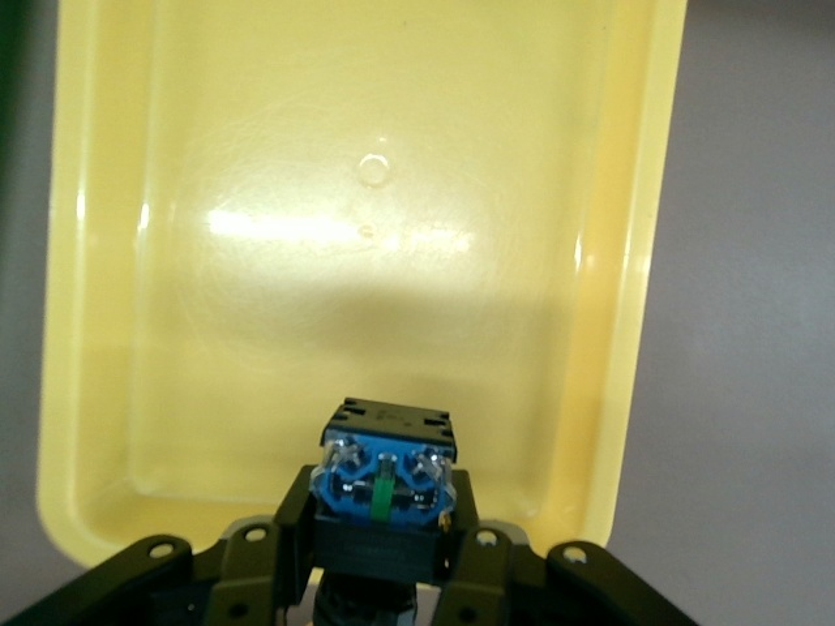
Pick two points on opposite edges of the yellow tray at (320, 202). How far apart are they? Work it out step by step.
Real size ≈ 26.3 cm
Opposite edges: (48, 281), (646, 281)
Size in the image = 646 - 48 = 598 px
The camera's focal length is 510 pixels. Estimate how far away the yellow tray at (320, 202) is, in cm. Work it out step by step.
Depth = focal length × real size / size in the image = 510 × 26.3 / 598 = 22.4 cm
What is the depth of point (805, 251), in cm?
27.4
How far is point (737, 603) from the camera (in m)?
0.288
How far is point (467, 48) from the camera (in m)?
0.246
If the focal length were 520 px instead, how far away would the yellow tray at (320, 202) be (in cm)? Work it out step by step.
Depth = focal length × real size / size in the image = 520 × 26.3 / 598 = 22.9 cm
